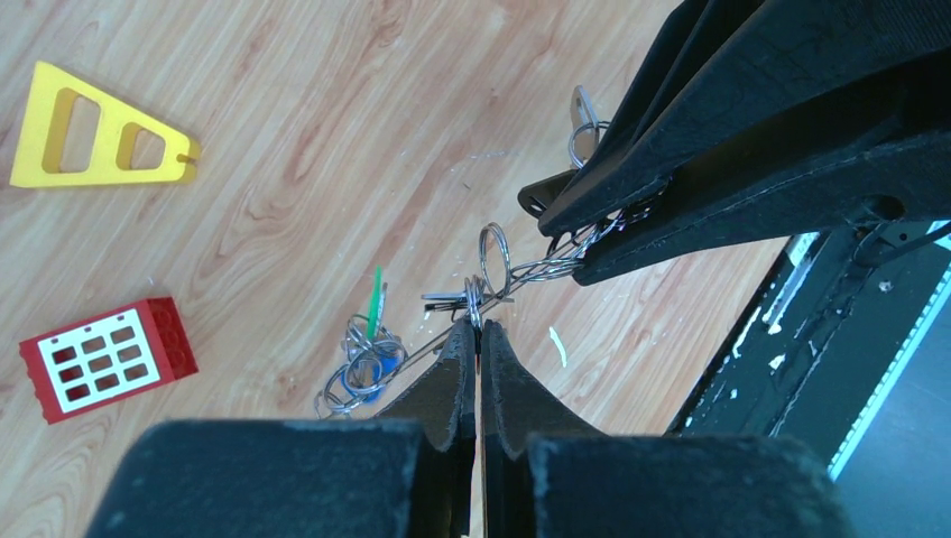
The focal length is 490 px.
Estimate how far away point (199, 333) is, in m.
0.38
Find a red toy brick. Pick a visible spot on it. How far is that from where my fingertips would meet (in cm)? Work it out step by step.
Where the fingertips would meet: pixel (479, 330), depth ≈ 14.9 cm
Red toy brick: pixel (113, 355), depth ≈ 34.6 cm
Forward = object depth − fingertip depth = 34.6 − 14.9 = 19.7 cm
Right of the fingertips ≈ -26.6 cm
Down from the fingertips ≈ 4.2 cm
Straight-line distance = √(forward² + right² + down²) = √(19.7² + (-26.6)² + 4.2²) = 33.4 cm
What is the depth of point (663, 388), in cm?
38.9
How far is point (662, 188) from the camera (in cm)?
13.3
